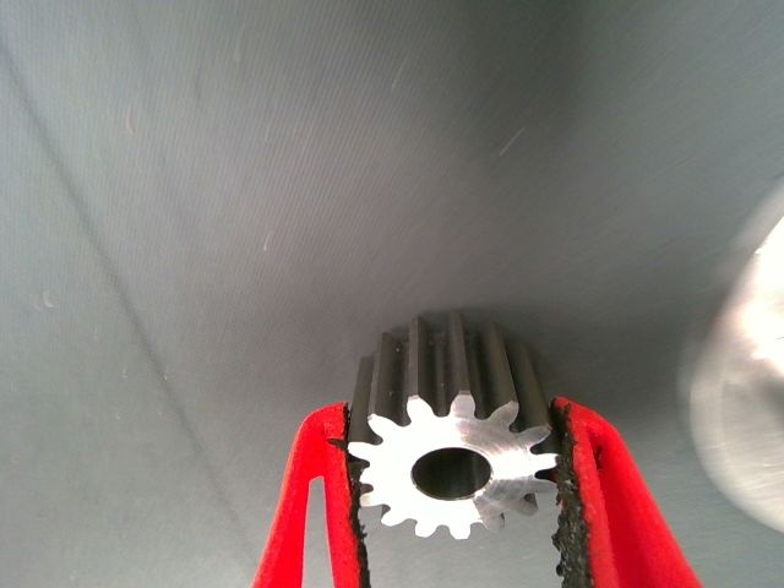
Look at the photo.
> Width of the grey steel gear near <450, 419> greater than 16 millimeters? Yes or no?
yes
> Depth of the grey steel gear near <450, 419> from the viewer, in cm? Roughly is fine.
I'd estimate 8 centimeters.
